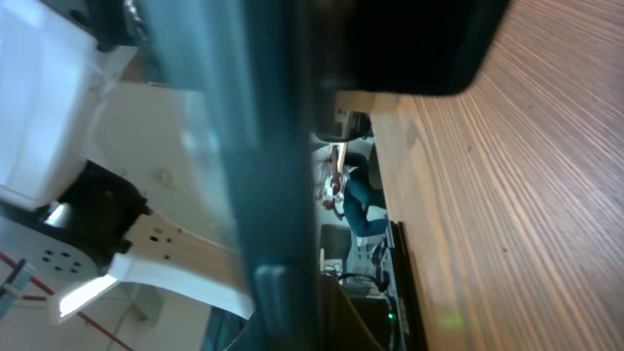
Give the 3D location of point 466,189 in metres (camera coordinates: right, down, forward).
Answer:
(0.149, 0.014, 0.298)

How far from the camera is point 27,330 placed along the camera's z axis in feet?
8.556

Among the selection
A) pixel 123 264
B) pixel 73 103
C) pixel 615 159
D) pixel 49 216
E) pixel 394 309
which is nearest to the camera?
pixel 615 159

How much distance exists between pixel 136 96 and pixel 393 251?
403.7cm

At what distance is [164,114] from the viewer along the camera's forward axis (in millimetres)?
3755

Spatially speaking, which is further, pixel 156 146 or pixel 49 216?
pixel 156 146

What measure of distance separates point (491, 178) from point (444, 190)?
0.090m

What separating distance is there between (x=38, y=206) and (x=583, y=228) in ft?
1.256

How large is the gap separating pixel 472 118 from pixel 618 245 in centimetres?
16.8

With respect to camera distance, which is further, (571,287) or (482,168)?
(482,168)

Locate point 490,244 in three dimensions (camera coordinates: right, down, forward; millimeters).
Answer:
(147, 56, 253)

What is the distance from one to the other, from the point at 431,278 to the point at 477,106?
0.197 metres

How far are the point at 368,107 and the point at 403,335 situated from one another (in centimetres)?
57.3

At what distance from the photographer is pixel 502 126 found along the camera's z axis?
0.248 metres

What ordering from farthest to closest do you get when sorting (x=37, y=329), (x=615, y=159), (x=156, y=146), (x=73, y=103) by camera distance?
(x=156, y=146) → (x=37, y=329) → (x=73, y=103) → (x=615, y=159)

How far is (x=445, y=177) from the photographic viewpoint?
0.346m

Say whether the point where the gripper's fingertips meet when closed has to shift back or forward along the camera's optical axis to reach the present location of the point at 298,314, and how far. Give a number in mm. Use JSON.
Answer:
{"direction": "back", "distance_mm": 35}

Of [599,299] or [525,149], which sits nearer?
[599,299]

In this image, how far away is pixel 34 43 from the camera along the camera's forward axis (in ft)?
0.581

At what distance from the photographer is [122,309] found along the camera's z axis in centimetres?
362.7

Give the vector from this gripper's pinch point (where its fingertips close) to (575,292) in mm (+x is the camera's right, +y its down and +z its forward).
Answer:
(147, 30, 77)

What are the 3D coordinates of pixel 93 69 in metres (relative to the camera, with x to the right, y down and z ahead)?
(-0.142, -0.069, 0.205)

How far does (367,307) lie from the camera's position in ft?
1.295

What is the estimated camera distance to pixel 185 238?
0.326m

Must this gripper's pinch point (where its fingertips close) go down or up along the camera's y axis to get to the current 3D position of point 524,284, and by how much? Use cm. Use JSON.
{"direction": "down", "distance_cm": 3.9}

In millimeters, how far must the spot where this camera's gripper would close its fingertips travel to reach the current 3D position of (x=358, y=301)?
339

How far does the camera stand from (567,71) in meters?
0.188
